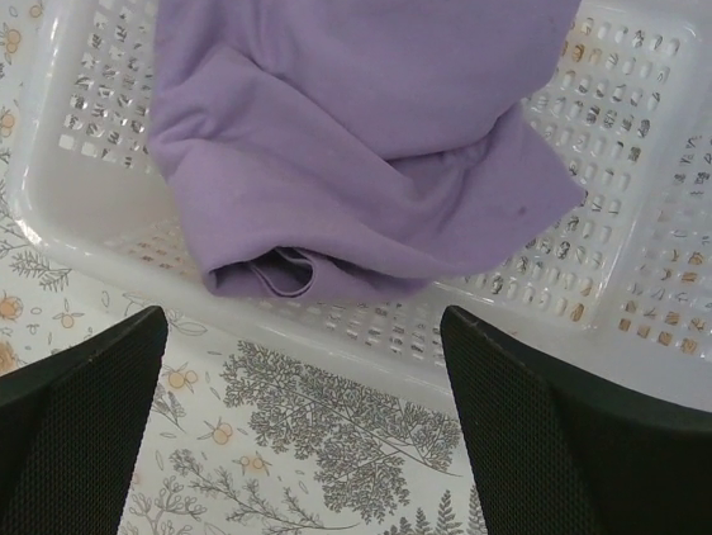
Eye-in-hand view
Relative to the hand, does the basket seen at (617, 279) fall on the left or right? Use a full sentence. From the hand's current position, the basket is to the right.
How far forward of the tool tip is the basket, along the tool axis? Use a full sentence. The approach depth from the fingertips to the basket is about 9.1 centimeters.
